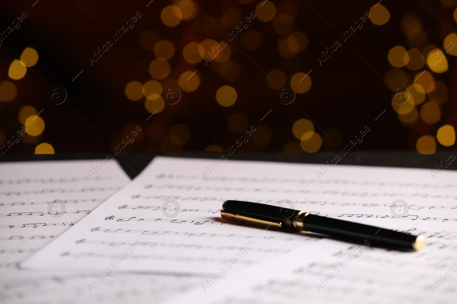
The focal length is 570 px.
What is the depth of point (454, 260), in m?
0.327
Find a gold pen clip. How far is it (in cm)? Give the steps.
Position in the image: (248, 219)
Edge pixels: (220, 214), (282, 226)
Apparent size = sqrt((282 - 220)**2 + (226 - 214)**2) = 63 px
Physical size ~ 4.1 cm
Distance from the camera = focal length * physical size / apparent size = 570 * 4.1 / 63 = 37.1 cm
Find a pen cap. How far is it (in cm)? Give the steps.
Position in the image: (258, 214)
Edge pixels: (221, 210), (294, 218)
Apparent size = sqrt((294 - 221)**2 + (218 - 210)**2) = 73 px
Physical size ~ 4.7 cm
Distance from the camera = focal length * physical size / apparent size = 570 * 4.7 / 73 = 36.7 cm
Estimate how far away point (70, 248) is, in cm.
34.4
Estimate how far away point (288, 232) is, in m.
0.363
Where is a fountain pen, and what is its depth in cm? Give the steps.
Position in the image: (318, 226)
Edge pixels: (222, 208), (424, 245)
Apparent size = sqrt((424 - 222)**2 + (245 - 208)**2) = 205 px
Physical size ~ 12.7 cm
Distance from the camera = focal length * physical size / apparent size = 570 * 12.7 / 205 = 35.3 cm
